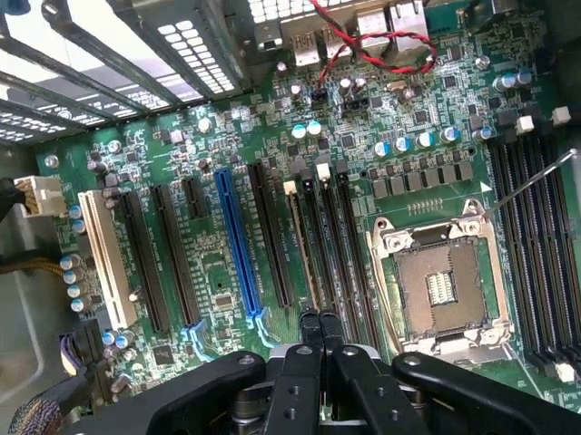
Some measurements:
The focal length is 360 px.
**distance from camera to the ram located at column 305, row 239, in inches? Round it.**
The depth is 9 in.

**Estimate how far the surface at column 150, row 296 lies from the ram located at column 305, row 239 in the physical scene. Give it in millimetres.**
Just about 103 mm.

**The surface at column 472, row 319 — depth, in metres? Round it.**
I'd say 0.22 m.

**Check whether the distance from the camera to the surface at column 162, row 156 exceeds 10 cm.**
yes

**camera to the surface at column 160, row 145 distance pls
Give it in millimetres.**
222 mm from the camera.

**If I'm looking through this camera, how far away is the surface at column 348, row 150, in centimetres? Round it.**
Depth: 22 cm.

